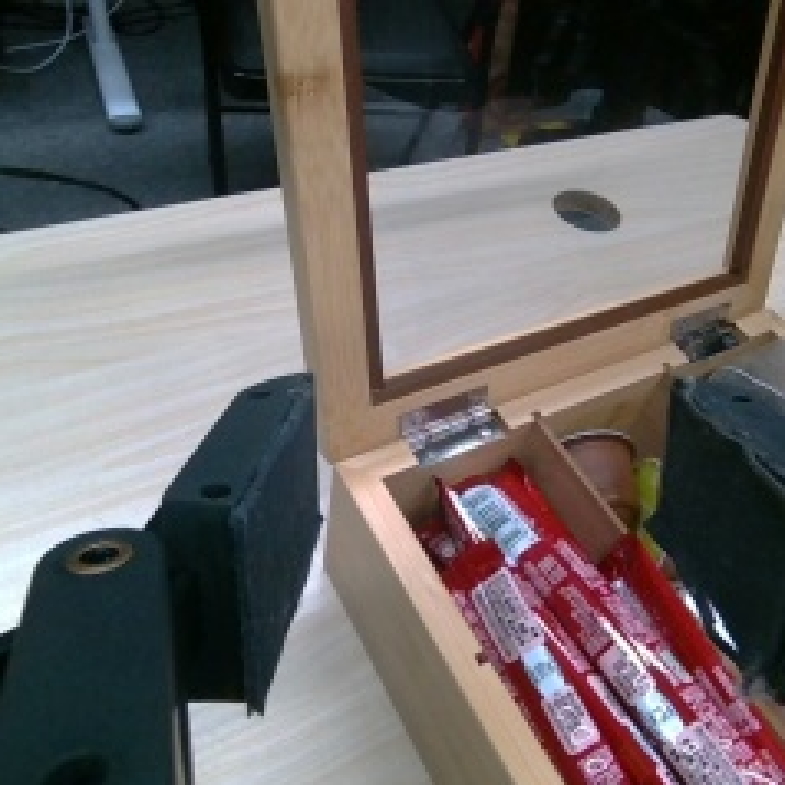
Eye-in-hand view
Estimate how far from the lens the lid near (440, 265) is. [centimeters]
24.4 centimeters
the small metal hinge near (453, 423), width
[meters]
0.019 meters
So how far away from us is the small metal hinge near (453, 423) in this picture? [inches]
10.4 inches
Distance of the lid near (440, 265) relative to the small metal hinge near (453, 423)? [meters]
0.058 meters
